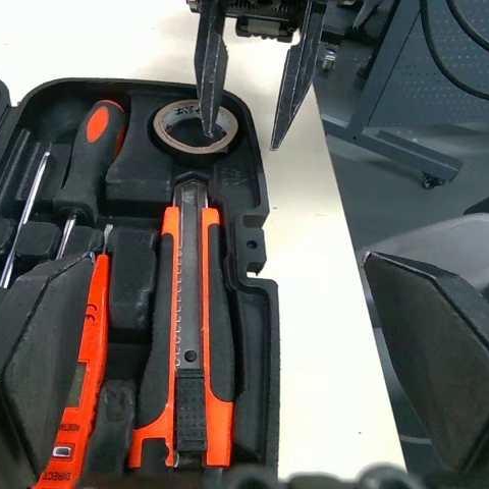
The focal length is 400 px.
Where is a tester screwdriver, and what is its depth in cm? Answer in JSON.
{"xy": [184, 413], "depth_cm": 15.0}
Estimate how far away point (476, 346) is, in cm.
6.4
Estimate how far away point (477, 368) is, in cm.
6.4
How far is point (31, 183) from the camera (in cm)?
22.3
